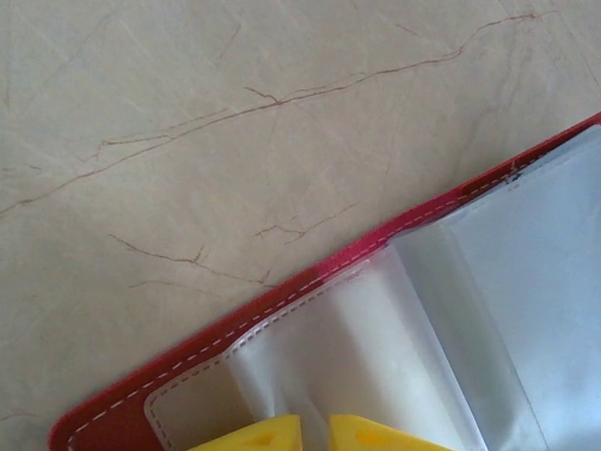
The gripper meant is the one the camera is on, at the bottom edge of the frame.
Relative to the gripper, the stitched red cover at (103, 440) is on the left.
